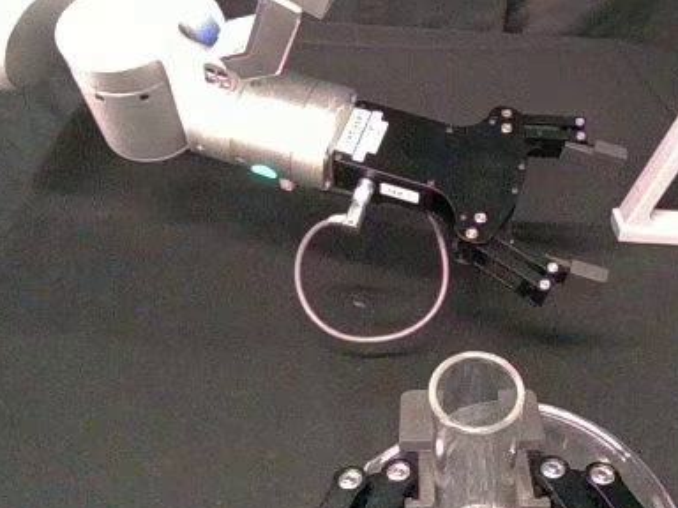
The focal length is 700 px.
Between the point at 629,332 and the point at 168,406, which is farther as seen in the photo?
the point at 629,332

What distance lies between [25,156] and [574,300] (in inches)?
30.13

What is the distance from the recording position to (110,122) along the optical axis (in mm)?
384

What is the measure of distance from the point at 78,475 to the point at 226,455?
0.07 meters

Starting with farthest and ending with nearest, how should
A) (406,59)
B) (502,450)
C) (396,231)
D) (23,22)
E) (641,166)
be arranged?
1. (406,59)
2. (641,166)
3. (396,231)
4. (23,22)
5. (502,450)

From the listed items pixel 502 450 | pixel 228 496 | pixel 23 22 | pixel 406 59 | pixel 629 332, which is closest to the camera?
pixel 502 450

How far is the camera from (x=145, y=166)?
0.55 metres

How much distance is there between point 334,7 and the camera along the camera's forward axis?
0.76 metres

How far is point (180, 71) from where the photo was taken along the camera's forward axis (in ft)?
1.17

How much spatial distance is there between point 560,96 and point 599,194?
0.534ft

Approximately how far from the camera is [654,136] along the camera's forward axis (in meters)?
0.60

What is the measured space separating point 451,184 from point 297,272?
0.10 metres

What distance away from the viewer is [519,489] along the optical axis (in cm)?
14.4

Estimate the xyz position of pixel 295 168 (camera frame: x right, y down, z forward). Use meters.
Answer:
(-0.022, -0.045, 0.364)

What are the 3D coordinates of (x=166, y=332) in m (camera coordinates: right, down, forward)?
(-0.099, 0.045, 0.423)

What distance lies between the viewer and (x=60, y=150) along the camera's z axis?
562mm

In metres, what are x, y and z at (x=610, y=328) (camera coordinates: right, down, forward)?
(0.171, 0.047, 0.426)

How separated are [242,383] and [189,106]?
152mm

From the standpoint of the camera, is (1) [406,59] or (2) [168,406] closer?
(2) [168,406]

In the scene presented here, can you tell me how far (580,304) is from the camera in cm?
44.1

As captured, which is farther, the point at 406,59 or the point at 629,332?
the point at 406,59

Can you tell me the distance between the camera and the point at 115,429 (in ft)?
1.23

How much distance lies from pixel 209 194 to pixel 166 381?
0.17m
